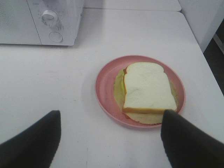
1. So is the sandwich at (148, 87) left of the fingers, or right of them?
right
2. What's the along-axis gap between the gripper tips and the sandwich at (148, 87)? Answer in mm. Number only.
251
